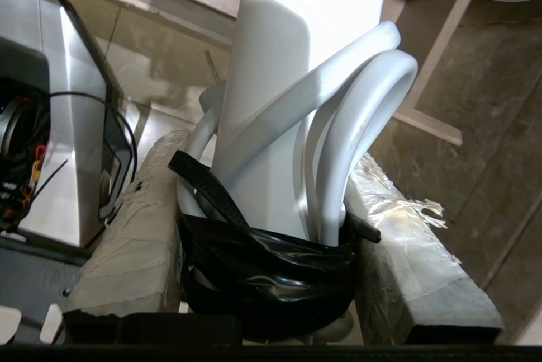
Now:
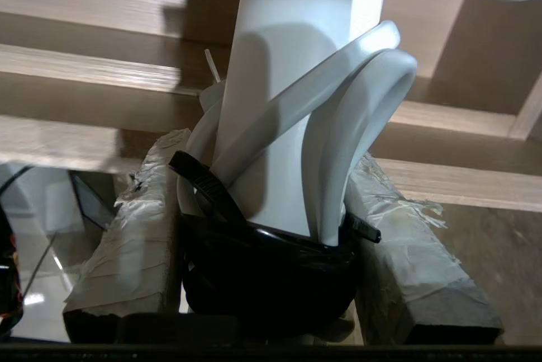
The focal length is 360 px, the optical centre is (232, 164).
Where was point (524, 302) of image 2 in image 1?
hidden
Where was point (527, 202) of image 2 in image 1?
[405, 117]
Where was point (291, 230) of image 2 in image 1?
moved
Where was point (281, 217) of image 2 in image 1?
moved
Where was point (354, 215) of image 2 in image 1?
on the gripper
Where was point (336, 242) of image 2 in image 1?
on the gripper
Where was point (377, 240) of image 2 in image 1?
on the gripper
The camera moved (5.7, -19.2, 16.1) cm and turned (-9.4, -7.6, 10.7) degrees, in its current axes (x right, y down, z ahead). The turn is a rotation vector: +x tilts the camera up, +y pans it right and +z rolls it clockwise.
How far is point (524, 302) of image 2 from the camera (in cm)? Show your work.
Same point in image 1: hidden, so can't triangulate
Estimated depth ≈ 39.0 cm
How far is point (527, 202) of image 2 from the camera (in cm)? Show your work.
Same point in image 1: (405, 117)
Lens distortion: small
Corrected for the turn = (405, 117) rotated by (9.4, 7.6, -10.7) degrees = (458, 8)
Parallax in y = 8 - 202 = -194 px
Pixels from centre = 8 - 164 = -156 px
Depth = (focal length · move down - pixels from centre · move ahead) / parallax = (360 · (-19.2) - (-156) · 16.1) / (-194) = (-6912 - (-2511.6)) / (-194) = -4400.4 / (-194) = 22.7 cm
